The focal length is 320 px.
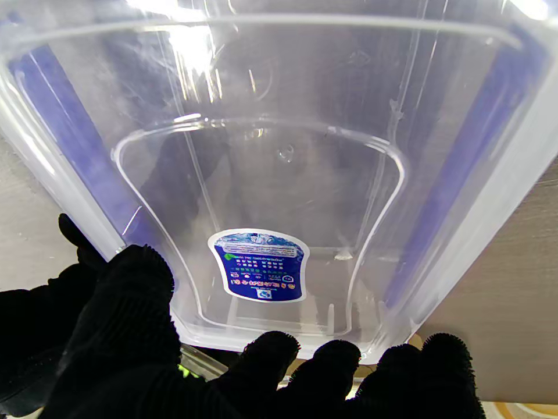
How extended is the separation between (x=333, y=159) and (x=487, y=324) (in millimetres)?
256

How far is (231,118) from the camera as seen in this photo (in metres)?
0.127

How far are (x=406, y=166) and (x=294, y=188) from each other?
4.8 cm

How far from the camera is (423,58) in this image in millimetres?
105

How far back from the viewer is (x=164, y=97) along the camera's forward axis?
0.124 metres

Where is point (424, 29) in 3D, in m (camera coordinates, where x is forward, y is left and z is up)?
(0.099, -0.044, 0.054)

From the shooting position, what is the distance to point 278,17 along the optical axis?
0.101m

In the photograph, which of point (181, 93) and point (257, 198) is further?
point (257, 198)

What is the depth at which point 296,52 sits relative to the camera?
0.355 ft

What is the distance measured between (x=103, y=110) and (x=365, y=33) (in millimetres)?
105

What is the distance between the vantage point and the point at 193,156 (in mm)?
140

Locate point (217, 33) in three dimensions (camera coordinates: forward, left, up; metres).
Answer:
(0.107, 0.020, 0.058)

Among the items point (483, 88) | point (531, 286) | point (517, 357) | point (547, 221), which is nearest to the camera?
point (483, 88)

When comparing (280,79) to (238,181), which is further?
(238,181)

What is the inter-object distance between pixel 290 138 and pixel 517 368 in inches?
15.64

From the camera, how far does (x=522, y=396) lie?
0.415 m

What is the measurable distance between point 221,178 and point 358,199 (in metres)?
0.063

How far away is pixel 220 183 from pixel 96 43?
0.070 meters

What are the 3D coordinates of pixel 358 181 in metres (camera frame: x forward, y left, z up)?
(0.140, -0.035, 0.012)

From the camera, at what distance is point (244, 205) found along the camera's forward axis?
0.154m

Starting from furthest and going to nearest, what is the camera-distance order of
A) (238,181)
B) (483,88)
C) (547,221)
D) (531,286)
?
(531,286) > (547,221) > (238,181) > (483,88)

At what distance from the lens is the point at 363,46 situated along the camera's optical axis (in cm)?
10.5

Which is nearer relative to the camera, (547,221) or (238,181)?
(238,181)
